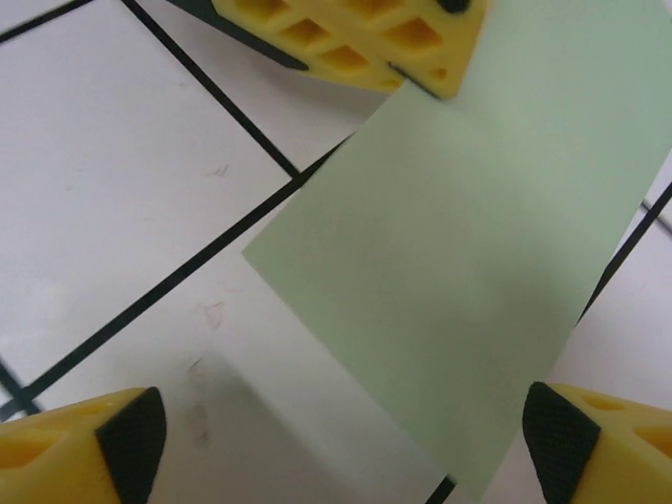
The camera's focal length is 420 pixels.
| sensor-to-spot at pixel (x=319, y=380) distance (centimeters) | 12.3 |
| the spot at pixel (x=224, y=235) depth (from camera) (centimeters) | 13.1 |
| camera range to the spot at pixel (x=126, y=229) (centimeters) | 12.6 |
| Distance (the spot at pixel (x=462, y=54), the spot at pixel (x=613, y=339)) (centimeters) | 11.9 |
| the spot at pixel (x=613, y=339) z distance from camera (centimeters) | 14.5 |
